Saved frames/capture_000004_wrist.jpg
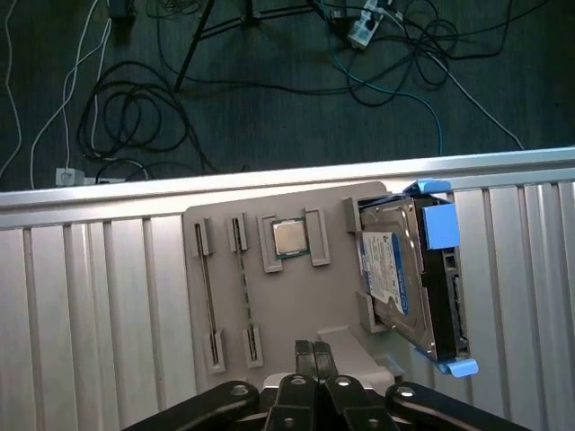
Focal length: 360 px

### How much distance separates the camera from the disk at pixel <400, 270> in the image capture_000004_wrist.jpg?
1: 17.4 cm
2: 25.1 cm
2

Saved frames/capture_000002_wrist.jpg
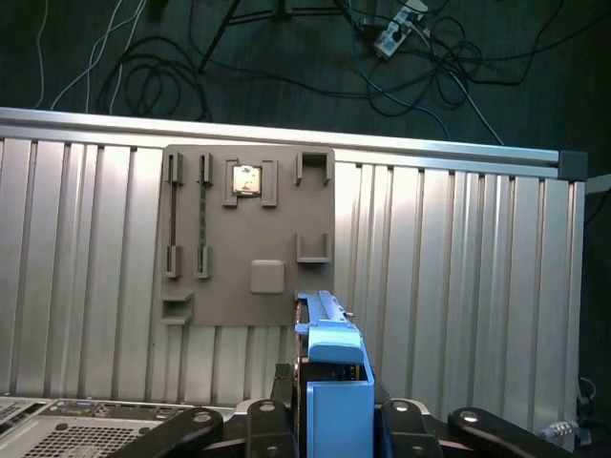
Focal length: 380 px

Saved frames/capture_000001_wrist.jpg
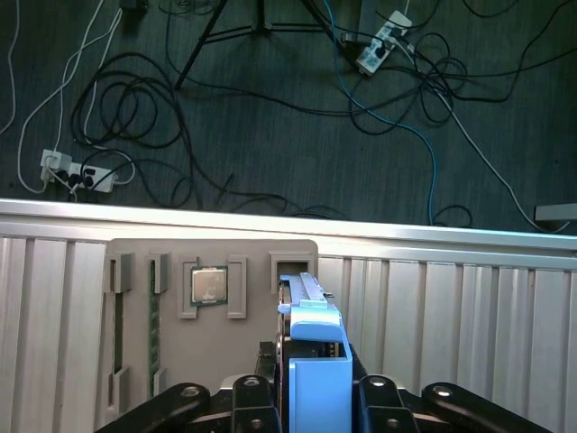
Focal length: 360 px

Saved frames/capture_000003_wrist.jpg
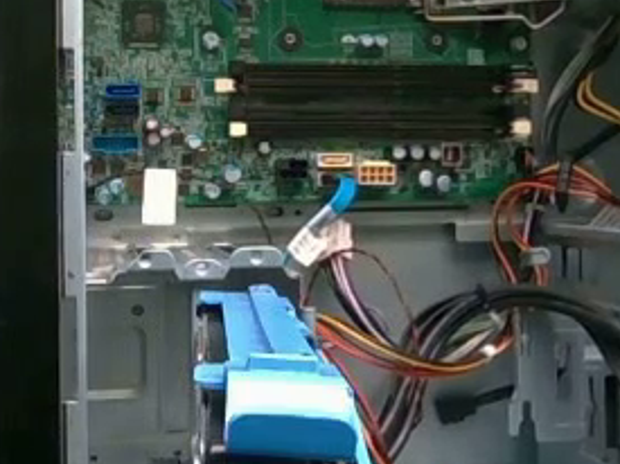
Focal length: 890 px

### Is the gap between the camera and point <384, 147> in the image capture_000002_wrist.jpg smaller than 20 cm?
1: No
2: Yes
1

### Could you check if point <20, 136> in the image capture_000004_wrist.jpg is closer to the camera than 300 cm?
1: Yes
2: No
1

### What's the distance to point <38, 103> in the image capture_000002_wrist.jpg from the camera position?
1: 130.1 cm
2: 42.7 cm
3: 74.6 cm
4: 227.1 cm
1

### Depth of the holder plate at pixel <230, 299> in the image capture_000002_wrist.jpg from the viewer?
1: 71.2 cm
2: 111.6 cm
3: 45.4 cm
3

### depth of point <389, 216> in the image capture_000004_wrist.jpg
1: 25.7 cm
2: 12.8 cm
1

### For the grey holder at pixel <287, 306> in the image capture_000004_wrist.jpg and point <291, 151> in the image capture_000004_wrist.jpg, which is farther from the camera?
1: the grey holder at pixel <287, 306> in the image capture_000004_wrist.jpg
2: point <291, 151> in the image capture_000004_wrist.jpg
2

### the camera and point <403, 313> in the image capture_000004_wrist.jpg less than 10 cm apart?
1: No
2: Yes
1

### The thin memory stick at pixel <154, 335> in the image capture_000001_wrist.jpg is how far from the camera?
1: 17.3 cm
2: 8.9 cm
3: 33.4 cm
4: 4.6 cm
3

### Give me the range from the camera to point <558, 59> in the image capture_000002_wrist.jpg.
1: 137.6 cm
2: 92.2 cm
1

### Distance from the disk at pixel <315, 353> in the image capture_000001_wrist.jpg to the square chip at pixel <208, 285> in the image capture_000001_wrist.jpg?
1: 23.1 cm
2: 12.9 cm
1

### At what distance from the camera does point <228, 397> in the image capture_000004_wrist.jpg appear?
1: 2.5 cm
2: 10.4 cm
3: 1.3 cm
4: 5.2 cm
2

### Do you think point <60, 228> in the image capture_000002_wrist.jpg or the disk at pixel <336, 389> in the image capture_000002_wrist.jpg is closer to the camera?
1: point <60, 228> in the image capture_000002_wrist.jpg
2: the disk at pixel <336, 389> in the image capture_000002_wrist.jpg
2

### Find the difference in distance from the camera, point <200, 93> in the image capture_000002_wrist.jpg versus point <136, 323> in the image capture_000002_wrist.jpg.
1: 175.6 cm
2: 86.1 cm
2

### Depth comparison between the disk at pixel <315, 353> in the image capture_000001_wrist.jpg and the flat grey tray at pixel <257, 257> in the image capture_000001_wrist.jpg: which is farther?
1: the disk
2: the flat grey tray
2

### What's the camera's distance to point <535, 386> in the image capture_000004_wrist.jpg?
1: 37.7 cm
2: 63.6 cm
1

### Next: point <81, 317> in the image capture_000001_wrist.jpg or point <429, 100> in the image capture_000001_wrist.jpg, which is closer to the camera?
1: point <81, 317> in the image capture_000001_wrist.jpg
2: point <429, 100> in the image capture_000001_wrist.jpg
1

